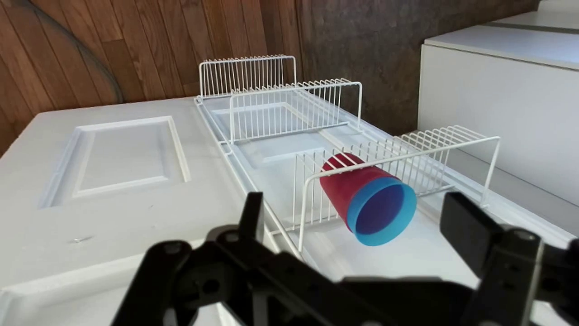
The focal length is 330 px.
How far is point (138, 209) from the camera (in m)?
0.504
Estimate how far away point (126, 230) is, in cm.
45.9
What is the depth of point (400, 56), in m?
1.247
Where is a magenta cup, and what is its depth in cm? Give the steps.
Position in the image: (372, 199)
Opposite edges: (356, 170), (396, 236)
Apparent size = √((396 - 356)² + (236 - 170)²) = 77 px
Physical size ≈ 8.3 cm
Depth = focal length · physical size / apparent size = 330 · 8.3 / 77 = 35.6 cm
